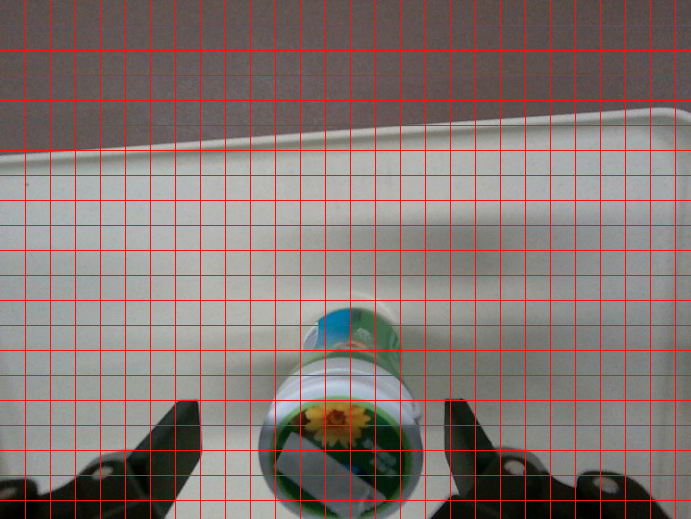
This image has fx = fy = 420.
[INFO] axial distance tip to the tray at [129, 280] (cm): 6.6
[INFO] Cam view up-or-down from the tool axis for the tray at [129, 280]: up
